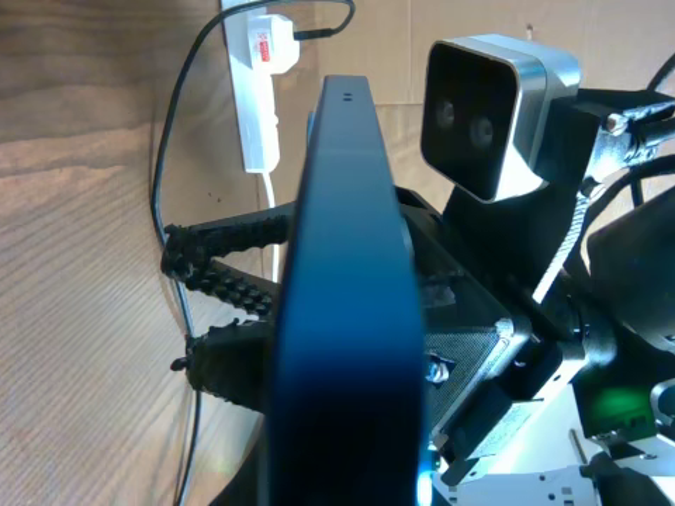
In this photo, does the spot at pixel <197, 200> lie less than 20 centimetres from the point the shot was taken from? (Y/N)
N.
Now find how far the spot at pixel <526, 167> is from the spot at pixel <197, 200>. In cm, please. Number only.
30.1
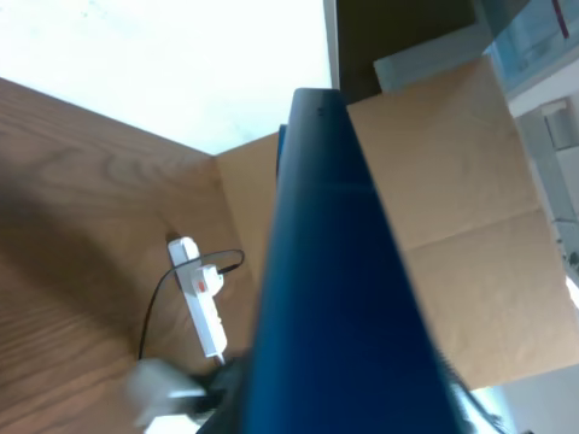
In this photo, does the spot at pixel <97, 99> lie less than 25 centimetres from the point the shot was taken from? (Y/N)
N.
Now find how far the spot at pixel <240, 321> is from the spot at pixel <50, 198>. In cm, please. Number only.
54.7
